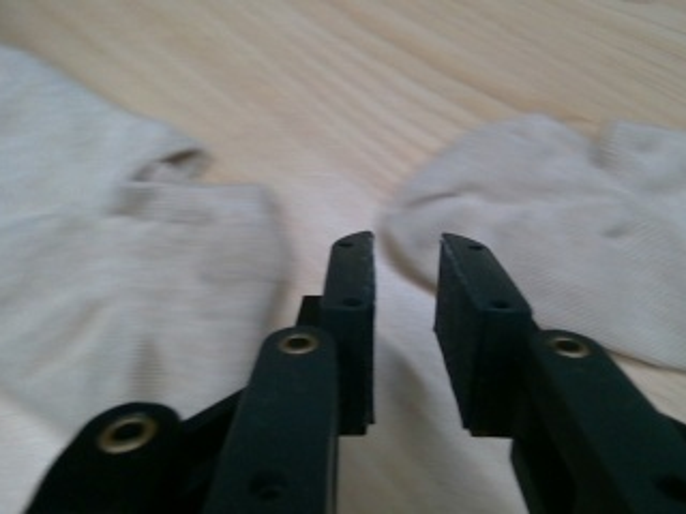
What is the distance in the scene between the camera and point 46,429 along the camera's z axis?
0.370ft

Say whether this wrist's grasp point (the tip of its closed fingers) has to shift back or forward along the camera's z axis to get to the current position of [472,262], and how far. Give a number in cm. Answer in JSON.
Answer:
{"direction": "back", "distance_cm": 2.3}

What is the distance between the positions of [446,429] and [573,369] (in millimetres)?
58

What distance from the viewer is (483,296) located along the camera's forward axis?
7.6 cm

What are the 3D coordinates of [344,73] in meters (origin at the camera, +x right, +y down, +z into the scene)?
(0.001, -0.071, 0.180)

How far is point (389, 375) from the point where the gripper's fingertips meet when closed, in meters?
0.026

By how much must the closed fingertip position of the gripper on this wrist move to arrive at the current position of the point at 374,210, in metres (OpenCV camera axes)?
(-0.005, -0.021, 0.035)

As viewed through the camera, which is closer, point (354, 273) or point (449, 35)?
point (354, 273)

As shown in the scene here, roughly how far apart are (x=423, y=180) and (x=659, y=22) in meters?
0.150

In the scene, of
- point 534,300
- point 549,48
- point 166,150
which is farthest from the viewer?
point 549,48

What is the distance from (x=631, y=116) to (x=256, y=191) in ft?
0.468

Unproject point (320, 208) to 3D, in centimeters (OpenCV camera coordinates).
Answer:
(-0.7, -1.5, 14.7)

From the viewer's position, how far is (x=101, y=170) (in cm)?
15.2

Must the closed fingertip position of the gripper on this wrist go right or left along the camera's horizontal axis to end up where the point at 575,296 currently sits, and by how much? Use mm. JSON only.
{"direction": "right", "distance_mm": 53}

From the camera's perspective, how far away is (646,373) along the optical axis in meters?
0.121

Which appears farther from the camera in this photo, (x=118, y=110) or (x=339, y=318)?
(x=118, y=110)

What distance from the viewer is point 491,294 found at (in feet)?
0.252

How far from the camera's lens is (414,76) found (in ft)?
0.588

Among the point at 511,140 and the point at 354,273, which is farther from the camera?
the point at 511,140

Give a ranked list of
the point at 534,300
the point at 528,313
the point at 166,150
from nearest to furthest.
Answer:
the point at 528,313
the point at 534,300
the point at 166,150

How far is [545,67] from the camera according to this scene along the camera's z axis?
0.603 ft

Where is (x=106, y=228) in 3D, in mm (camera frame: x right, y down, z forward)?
(-66, -8, 134)

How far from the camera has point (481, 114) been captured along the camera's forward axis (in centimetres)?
16.9

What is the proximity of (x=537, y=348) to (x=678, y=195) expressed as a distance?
124mm

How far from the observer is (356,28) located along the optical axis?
19.4 centimetres

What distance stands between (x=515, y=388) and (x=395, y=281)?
0.206ft

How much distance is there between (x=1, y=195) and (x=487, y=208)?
0.146 m
